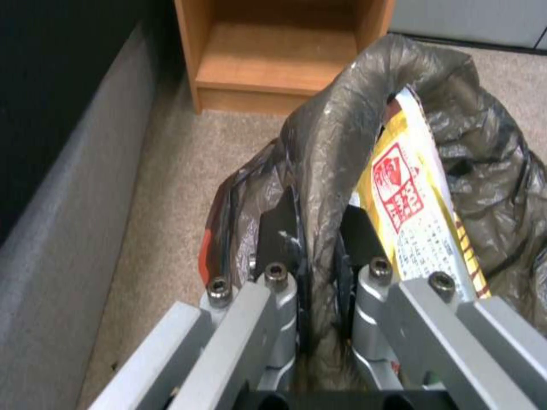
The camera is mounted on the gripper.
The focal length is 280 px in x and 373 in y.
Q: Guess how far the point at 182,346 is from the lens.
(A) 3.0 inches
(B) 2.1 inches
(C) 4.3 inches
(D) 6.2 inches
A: (A) 3.0 inches
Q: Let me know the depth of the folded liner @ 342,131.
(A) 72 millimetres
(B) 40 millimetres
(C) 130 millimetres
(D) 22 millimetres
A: (C) 130 millimetres
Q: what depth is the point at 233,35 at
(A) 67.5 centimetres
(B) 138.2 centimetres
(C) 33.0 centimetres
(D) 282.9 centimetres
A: (A) 67.5 centimetres
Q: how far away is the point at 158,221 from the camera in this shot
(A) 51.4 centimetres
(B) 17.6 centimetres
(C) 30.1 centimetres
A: (A) 51.4 centimetres
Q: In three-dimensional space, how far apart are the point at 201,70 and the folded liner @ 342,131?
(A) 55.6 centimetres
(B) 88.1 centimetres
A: (A) 55.6 centimetres
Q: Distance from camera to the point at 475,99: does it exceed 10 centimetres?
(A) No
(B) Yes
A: (B) Yes
